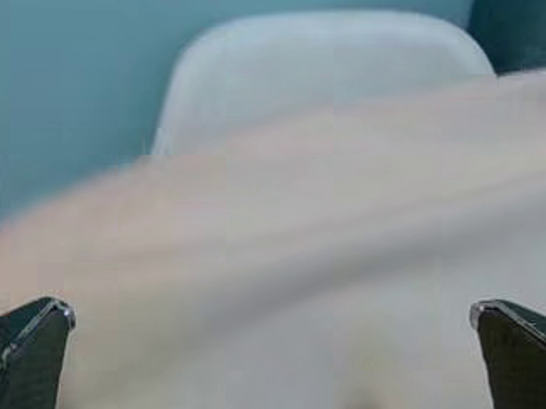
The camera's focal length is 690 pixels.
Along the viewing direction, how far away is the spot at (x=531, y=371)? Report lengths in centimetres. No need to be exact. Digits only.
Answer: 10
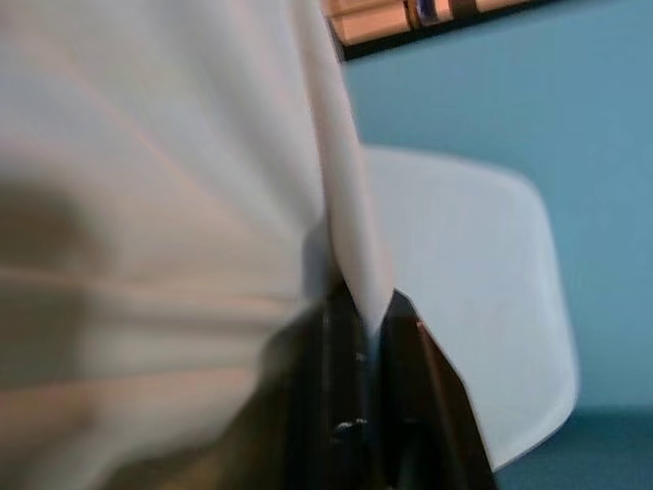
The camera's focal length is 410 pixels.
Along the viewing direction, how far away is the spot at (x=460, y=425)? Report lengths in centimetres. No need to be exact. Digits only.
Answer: 7
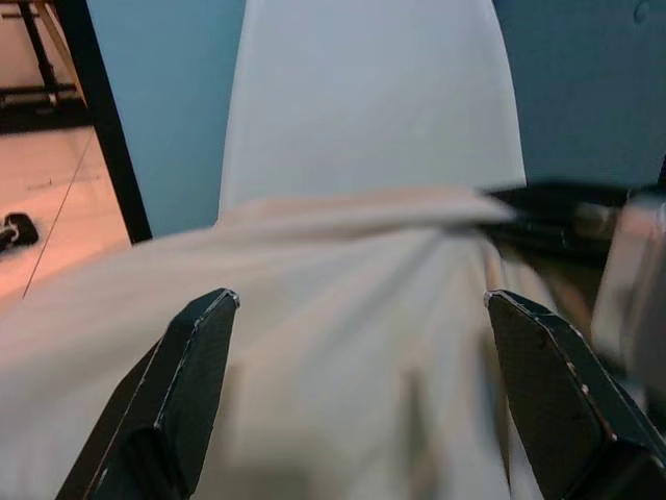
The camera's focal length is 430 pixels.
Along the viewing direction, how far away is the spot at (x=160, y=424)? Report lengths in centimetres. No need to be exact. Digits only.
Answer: 7
